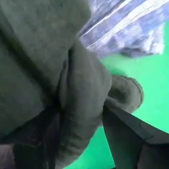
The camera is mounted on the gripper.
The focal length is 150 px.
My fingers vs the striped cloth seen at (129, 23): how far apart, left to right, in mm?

Roughly 34 millimetres right.

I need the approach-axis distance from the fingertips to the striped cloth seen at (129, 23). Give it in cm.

Estimated 2.4 centimetres.

